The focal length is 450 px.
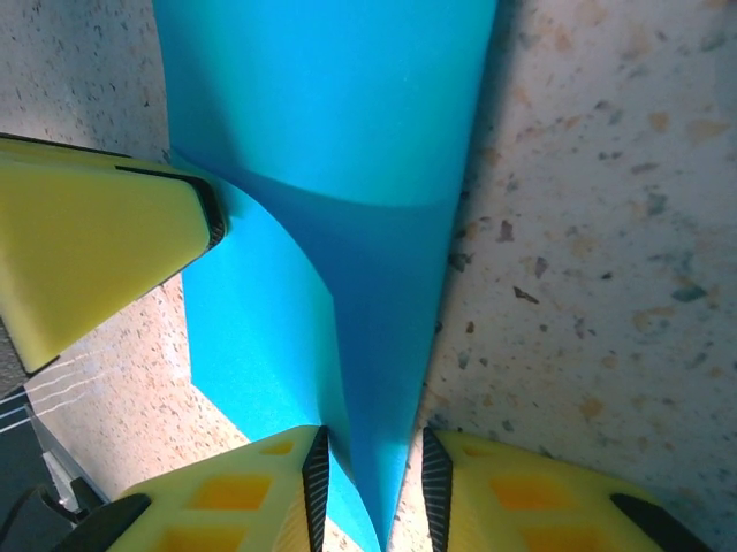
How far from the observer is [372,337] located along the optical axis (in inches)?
3.53

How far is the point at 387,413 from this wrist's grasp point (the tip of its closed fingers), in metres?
0.007

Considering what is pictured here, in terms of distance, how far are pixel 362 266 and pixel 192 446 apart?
0.15m

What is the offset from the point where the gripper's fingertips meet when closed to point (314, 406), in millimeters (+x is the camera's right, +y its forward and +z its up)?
(-15, 18, 3)

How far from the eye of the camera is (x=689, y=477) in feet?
0.20

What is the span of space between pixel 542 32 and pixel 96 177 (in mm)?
75

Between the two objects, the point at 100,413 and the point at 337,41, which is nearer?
the point at 337,41

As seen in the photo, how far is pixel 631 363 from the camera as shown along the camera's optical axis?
0.06m

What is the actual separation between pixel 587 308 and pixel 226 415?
0.427 feet

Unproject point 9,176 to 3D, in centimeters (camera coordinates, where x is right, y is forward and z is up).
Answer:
(-5.6, 6.9, 1.6)

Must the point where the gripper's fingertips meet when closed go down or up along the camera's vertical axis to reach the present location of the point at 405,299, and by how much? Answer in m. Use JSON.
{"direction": "up", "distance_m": 0.031}

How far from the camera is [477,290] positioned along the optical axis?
7.4 centimetres

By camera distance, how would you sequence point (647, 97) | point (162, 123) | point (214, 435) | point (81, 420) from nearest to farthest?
point (647, 97) < point (162, 123) < point (214, 435) < point (81, 420)

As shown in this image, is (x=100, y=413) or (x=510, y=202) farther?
(x=100, y=413)

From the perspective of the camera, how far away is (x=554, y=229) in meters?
0.06

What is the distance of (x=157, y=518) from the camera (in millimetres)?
57

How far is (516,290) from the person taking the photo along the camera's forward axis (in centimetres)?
7.0

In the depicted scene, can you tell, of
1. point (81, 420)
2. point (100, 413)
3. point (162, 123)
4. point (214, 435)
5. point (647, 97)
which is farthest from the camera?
point (81, 420)

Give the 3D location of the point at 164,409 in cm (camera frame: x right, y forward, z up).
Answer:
(-9.4, 20.4, -5.9)

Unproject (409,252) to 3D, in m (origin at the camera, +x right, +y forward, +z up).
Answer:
(0.007, 0.077, 0.005)

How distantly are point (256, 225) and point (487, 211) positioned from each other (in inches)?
2.23

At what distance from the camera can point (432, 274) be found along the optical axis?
0.252 feet

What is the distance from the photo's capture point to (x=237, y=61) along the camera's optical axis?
9.1cm

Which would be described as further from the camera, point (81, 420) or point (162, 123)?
point (81, 420)

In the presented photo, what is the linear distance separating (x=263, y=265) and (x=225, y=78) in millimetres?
42

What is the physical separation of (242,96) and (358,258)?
1.68 inches

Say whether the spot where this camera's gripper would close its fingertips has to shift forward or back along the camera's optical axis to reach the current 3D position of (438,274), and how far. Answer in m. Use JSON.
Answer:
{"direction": "back", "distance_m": 0.017}
